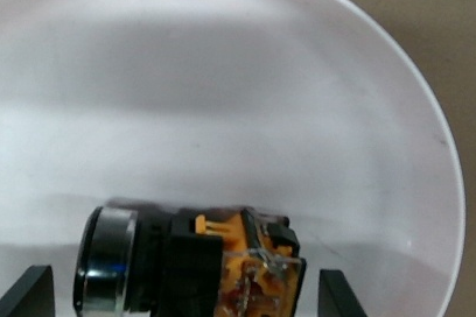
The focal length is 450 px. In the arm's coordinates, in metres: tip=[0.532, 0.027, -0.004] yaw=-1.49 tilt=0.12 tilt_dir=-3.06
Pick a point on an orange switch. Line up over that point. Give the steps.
Orange switch: pixel (189, 276)
Where the gripper would land: (190, 280)
Error right in the image ~ 0.002 m
Error up in the image ~ 0.019 m
Image right, in the arm's axes = (cos(yaw), sin(yaw)) = (cos(-1.49), sin(-1.49)) = (0.081, -0.997)
Image up, in the arm's axes = (-sin(yaw), cos(yaw)) = (0.997, 0.081)
Move = error right * image right + error up * image up = 0.002 * (0.081, -0.997) + 0.019 * (0.997, 0.081) = (0.019, 0.000) m
New position = tip + move = (0.532, 0.027) + (0.019, 0.000) = (0.551, 0.027) m
Distance to move = sqrt(0.019**2 + 0.000**2) = 0.019 m
Lined up before the move (within 0.02 m)? 0.019 < 0.02, so yes
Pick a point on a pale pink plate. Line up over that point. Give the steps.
Pale pink plate: pixel (160, 90)
Where the gripper would land: (190, 280)
Error right in the image ~ -0.007 m
Error up in the image ~ 0.071 m
Image right, in the arm's axes = (cos(yaw), sin(yaw)) = (cos(-1.49), sin(-1.49)) = (0.081, -0.997)
Image up, in the arm's axes = (-sin(yaw), cos(yaw)) = (0.997, 0.081)
Move = error right * image right + error up * image up = -0.007 * (0.081, -0.997) + 0.071 * (0.997, 0.081) = (0.070, 0.013) m
New position = tip + move = (0.532, 0.027) + (0.070, 0.013) = (0.602, 0.040) m
Distance to move = sqrt(0.070**2 + 0.013**2) = 0.071 m
Lined up before the move (within 0.02 m)? 0.071 >= 0.02, so no
